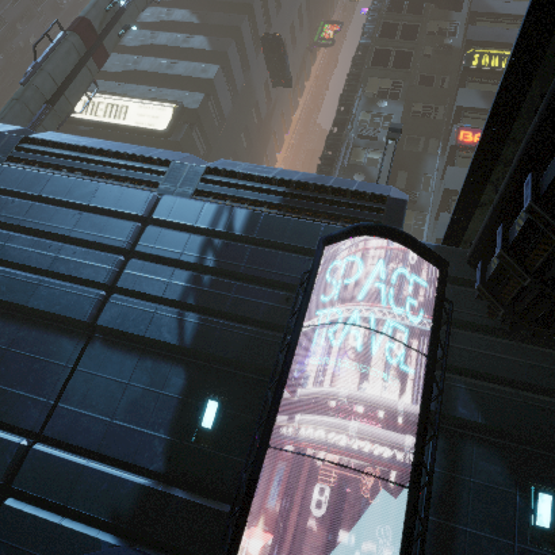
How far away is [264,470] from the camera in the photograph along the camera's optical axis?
7.58 metres

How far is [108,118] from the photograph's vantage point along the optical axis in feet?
96.1

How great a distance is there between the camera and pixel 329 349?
870 cm

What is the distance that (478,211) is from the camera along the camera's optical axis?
8261mm

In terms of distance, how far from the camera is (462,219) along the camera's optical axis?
341 inches

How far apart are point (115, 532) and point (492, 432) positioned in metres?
6.89

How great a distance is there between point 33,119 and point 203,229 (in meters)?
13.1

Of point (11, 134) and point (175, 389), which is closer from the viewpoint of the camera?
point (175, 389)

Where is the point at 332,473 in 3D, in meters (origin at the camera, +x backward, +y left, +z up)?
(-7.96, -1.01, -3.48)

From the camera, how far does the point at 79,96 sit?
67.2 feet

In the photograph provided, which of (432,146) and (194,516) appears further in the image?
(432,146)

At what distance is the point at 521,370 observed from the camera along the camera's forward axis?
26.2 ft

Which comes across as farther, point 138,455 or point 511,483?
point 138,455

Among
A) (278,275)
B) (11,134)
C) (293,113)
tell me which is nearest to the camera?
(278,275)

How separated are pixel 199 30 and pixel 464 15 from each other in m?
20.8

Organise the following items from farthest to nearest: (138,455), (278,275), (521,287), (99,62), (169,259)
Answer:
(99,62) > (169,259) > (278,275) > (138,455) > (521,287)

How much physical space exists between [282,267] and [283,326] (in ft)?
4.53

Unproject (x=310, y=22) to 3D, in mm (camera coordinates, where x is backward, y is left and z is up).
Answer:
(-49005, -3959, 30146)

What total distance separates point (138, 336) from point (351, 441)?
4.84m

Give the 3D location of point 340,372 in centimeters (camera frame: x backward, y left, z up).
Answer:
(-848, -124, -183)

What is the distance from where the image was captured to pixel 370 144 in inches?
985

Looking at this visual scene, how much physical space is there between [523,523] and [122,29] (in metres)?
25.4

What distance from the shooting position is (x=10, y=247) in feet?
36.1
